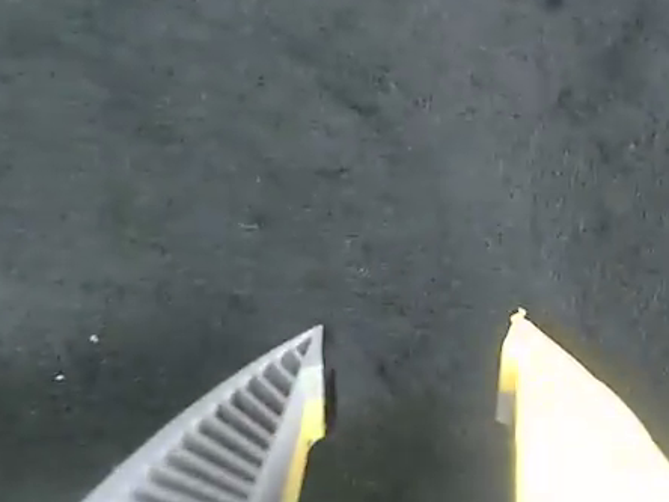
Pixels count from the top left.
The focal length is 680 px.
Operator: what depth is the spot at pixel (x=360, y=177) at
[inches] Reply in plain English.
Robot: 6.9 inches from the camera.
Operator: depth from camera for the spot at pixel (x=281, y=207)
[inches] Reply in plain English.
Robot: I'd estimate 6.8 inches.
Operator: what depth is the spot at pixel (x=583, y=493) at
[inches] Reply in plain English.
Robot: Maybe 3.3 inches.
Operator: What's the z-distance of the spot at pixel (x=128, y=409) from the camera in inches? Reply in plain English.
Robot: Roughly 6.8 inches from the viewpoint.
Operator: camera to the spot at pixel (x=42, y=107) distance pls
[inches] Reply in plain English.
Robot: Around 6.0 inches.
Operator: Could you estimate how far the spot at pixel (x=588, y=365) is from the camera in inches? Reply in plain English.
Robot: The depth is 8.2 inches.
